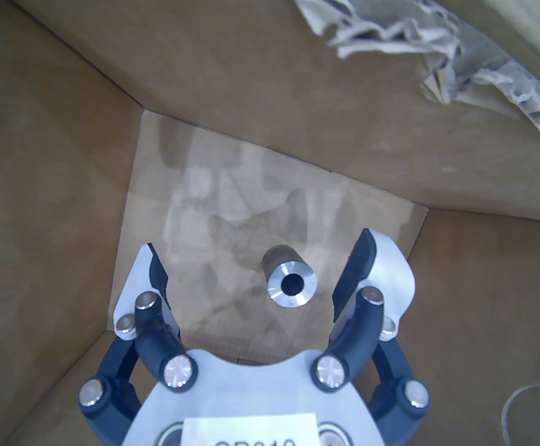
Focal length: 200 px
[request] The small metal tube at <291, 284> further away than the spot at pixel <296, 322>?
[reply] no
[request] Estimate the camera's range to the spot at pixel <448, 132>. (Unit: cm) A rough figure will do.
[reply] approx. 7 centimeters
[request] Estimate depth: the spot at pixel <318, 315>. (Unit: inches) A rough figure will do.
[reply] approx. 9 inches
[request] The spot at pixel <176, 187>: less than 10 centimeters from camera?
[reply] no
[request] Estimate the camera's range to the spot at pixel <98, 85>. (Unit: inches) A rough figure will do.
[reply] approx. 4 inches
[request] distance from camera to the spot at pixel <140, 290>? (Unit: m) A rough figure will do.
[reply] approx. 0.09 meters
